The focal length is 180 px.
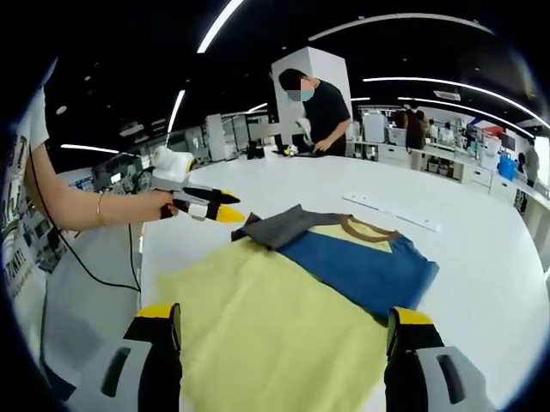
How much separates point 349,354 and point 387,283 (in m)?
0.125

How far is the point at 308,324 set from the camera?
0.630 feet

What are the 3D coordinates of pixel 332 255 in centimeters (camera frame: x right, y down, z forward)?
(8.8, 5.8, 30.3)

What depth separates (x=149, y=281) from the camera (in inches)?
11.88

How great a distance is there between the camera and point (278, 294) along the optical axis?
0.243m

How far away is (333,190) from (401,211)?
0.777ft

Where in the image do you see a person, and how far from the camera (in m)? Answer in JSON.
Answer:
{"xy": [322, 112], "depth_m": 1.099}

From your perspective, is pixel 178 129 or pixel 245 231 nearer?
pixel 245 231

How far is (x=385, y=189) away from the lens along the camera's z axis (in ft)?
1.790

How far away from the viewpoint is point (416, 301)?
17.9 centimetres

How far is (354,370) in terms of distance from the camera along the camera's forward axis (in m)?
0.128

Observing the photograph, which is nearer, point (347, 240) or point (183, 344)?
point (183, 344)

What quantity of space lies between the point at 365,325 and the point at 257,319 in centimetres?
13.6

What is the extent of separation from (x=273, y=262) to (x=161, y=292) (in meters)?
0.226

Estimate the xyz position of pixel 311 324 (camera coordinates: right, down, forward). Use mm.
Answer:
(36, 123, 190)

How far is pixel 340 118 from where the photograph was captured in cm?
108.2

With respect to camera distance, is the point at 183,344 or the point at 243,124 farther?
the point at 243,124

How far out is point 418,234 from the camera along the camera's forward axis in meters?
0.314
